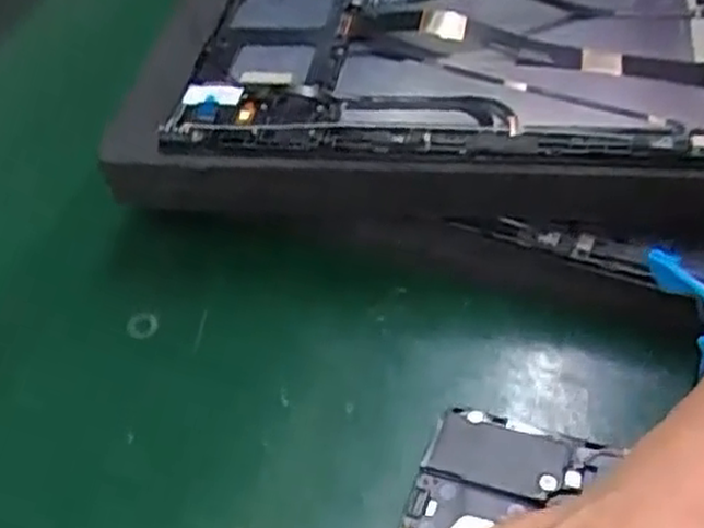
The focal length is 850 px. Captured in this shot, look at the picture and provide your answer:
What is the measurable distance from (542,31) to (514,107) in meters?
0.06

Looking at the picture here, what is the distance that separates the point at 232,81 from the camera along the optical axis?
33.9 cm

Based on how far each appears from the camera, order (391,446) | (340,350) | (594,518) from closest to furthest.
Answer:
(594,518) → (391,446) → (340,350)

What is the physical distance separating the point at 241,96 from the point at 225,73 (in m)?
0.02

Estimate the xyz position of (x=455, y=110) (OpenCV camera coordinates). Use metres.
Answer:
(0.038, -0.055, 0.312)

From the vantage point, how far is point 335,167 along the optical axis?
1.001 ft

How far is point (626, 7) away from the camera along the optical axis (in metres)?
0.35

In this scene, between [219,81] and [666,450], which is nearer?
[666,450]

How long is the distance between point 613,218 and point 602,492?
0.444 ft

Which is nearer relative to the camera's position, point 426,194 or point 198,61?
point 426,194

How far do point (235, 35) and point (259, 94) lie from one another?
0.05m

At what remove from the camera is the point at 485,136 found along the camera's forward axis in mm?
297

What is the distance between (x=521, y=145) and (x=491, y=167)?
13 mm

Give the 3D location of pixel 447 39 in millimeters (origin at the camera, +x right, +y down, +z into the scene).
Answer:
(37, -86, 333)

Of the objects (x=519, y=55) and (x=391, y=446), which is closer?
(x=391, y=446)

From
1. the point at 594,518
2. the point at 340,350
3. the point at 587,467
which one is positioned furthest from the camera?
the point at 340,350

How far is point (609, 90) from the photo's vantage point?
31.0 centimetres

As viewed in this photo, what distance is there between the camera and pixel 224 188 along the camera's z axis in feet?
1.06

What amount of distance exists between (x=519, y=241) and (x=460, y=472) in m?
0.10

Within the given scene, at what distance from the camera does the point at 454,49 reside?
0.33 m

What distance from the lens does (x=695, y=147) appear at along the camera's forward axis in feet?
0.92

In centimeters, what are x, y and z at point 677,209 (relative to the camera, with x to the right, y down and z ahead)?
(11.2, -1.9, 29.1)

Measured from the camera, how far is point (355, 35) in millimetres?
351
